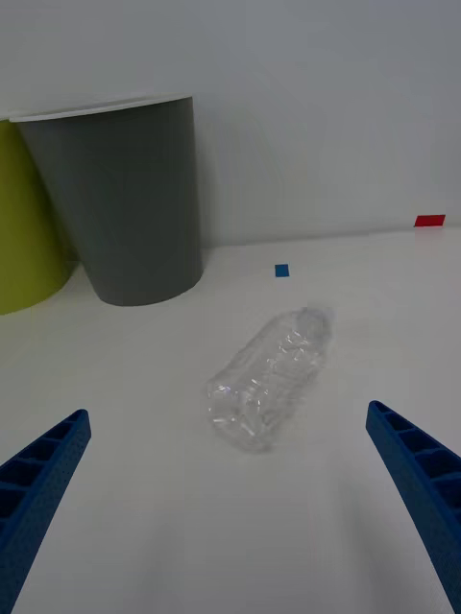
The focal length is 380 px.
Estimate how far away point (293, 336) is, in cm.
39.8
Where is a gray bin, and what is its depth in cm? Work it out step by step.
Pixel: (129, 193)
Edge pixels: (101, 107), (130, 304)
Apparent span = sqrt((130 - 101)**2 + (304 - 107)**2) = 199 px
True span ~ 22.7 cm
Distance from the camera = focal length * true span / apparent span = 380 * 22.7 / 199 = 43.3 cm
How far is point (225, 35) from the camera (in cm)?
46.8
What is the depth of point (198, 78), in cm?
49.6
